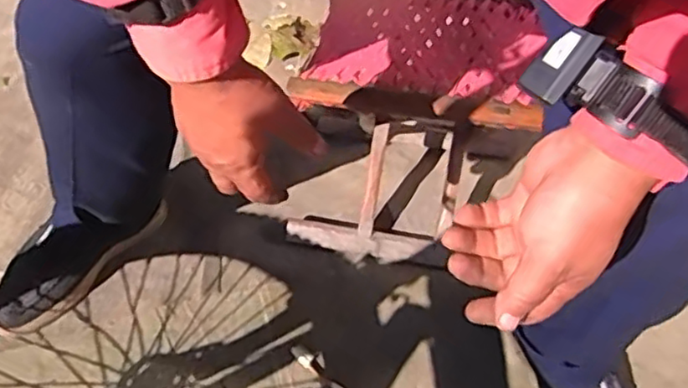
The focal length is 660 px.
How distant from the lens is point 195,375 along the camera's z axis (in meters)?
0.817

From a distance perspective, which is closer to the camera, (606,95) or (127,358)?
(606,95)

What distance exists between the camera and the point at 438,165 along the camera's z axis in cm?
103.7

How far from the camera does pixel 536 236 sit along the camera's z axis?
0.402 metres

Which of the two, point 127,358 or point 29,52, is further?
point 127,358

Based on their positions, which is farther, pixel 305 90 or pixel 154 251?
pixel 154 251

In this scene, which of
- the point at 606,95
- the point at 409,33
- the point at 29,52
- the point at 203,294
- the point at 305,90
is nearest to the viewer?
the point at 606,95

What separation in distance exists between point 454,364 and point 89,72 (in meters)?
0.557

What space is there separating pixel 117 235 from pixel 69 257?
0.225 ft

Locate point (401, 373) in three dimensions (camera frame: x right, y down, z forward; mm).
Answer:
(71, 221, 835)

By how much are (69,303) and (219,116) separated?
20.56 inches

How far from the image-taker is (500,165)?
3.426 feet

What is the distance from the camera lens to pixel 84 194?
2.314 feet

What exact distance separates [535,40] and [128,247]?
605 millimetres

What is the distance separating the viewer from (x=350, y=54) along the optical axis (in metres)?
0.763

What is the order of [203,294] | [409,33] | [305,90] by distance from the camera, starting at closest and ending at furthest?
[305,90]
[409,33]
[203,294]

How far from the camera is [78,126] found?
580 mm

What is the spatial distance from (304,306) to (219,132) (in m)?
0.456

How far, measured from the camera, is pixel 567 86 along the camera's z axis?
0.407 meters

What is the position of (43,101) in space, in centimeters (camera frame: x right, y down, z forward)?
(-27.0, -8.3, 57.8)

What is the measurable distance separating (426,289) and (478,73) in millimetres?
309

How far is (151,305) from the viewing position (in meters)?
0.870

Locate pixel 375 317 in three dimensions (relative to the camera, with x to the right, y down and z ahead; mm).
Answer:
(41, 160, 878)
